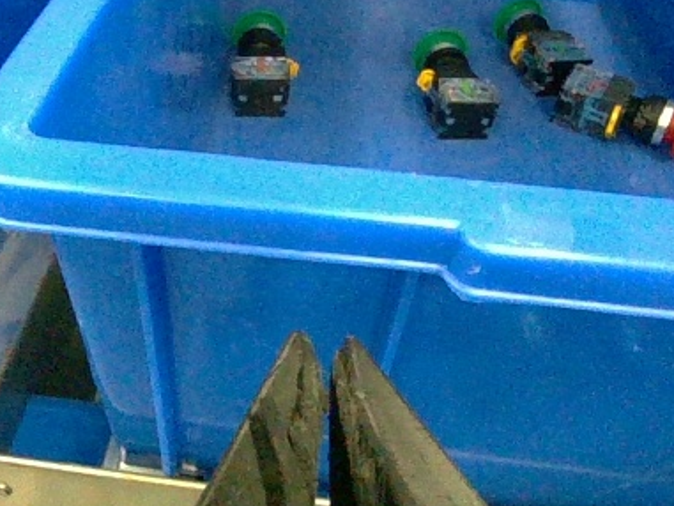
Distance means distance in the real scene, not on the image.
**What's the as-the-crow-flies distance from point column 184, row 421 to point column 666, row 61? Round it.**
approx 18 inches

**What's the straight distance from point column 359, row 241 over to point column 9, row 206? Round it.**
Best guess: 3 inches.

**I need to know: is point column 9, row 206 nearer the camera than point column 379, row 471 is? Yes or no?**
no

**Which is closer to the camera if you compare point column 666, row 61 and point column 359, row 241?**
Looks like point column 359, row 241.

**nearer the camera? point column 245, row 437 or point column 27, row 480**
The closer one is point column 245, row 437.

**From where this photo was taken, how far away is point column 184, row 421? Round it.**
Around 10 inches.

